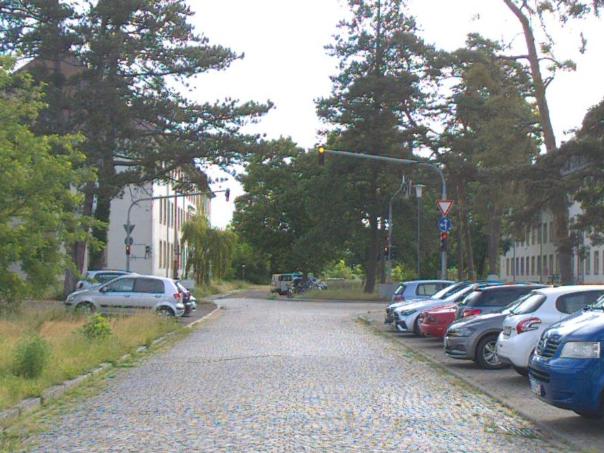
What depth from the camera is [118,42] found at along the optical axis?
49.5 metres

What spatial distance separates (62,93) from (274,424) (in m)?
40.3

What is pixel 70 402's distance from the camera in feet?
46.0

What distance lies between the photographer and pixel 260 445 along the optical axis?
986 centimetres

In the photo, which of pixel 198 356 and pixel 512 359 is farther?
pixel 198 356

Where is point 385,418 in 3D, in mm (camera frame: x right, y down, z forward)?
(951, 2079, 12288)

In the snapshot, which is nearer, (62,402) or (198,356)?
(62,402)

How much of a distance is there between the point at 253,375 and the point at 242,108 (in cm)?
3889

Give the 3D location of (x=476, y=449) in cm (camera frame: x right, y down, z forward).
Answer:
(165, 201, 1017)

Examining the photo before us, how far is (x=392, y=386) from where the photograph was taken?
50.8 feet

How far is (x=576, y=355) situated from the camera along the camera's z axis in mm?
11626

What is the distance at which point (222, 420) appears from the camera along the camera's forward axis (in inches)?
461

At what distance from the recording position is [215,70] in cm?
5743

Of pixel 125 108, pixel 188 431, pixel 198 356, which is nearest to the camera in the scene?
pixel 188 431

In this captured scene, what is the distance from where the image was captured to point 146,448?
9830 millimetres

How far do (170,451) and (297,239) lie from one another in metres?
67.0

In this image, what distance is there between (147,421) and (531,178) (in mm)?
26689

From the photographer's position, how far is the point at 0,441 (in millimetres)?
10675

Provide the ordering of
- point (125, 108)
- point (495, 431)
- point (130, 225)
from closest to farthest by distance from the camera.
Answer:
point (495, 431) < point (125, 108) < point (130, 225)

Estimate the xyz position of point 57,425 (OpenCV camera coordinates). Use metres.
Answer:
(-2.66, 2.07, 11.80)

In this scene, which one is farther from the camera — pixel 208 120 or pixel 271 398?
pixel 208 120

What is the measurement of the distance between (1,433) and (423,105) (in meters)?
65.1

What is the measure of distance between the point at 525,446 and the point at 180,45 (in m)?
46.5
